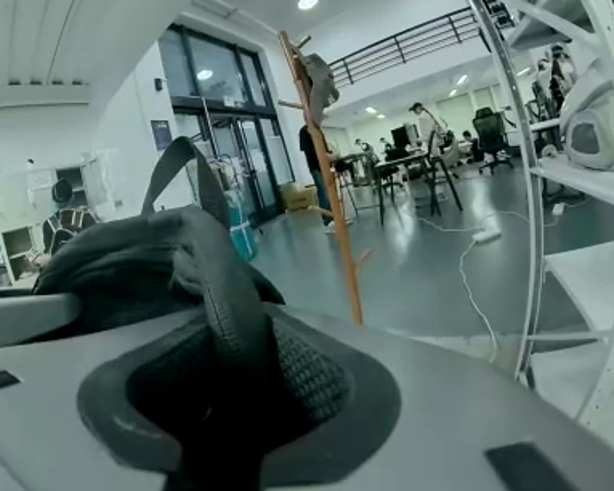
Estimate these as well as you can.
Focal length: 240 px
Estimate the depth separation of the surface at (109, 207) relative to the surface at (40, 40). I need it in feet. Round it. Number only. 4
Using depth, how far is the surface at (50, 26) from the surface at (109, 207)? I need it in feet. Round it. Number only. 6
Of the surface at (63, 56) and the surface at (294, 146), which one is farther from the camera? surface at (294, 146)
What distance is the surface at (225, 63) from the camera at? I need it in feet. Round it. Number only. 14
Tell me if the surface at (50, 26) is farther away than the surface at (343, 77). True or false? False
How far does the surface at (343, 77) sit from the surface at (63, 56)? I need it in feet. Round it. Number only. 21
